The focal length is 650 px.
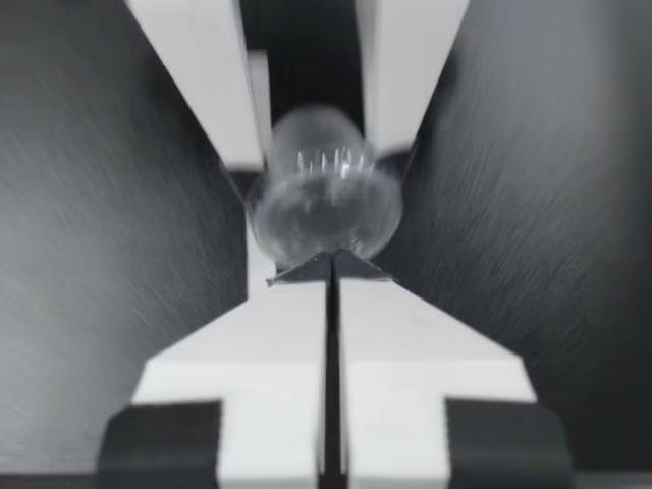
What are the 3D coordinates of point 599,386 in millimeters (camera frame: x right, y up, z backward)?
(84, -41, -198)

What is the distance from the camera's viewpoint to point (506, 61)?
0.225 metres

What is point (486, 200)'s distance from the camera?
214mm

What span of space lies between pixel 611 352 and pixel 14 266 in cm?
19.3

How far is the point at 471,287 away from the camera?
0.206m

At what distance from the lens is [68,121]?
0.223 meters

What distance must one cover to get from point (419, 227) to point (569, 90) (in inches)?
2.85

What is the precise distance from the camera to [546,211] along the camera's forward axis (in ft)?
0.699

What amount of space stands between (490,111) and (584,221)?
0.048 m

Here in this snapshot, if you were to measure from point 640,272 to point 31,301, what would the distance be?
0.196 meters

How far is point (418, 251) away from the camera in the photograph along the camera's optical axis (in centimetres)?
21.0

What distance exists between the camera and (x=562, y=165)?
21.7cm

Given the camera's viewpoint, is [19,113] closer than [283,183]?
No

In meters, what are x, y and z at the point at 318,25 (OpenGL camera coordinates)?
(-0.002, 0.080, -0.229)

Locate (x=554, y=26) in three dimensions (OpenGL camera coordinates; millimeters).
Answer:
(81, 80, -227)

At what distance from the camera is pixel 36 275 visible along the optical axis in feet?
0.692

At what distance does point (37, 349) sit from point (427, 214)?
13.2 centimetres

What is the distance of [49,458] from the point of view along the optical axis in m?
0.194

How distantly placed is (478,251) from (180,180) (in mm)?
101

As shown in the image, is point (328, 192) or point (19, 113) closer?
point (328, 192)
